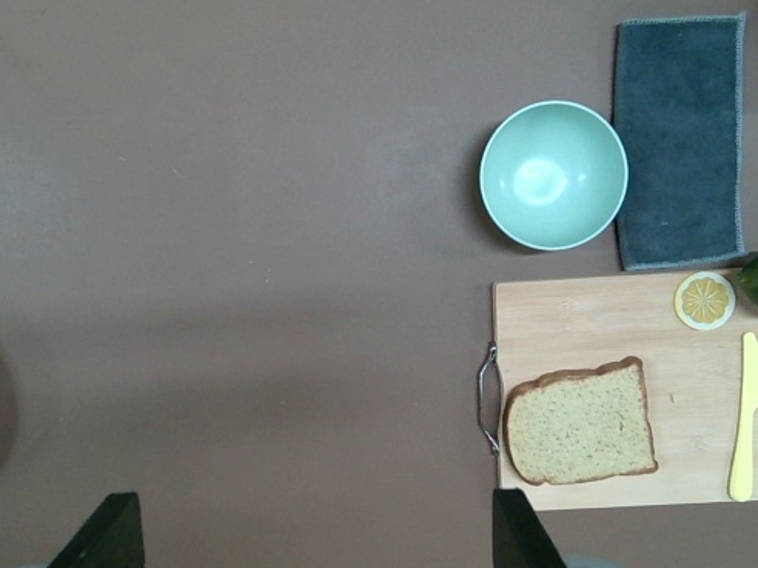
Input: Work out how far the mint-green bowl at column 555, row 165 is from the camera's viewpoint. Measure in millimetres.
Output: 571mm.
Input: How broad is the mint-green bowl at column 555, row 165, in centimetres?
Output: 13cm.
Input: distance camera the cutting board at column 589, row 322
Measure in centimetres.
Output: 59cm.
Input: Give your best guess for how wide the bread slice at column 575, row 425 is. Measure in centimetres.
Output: 14cm.
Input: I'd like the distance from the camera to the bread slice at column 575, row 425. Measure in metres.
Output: 0.58m.
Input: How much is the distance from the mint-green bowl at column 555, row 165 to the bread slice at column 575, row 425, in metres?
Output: 0.25m.
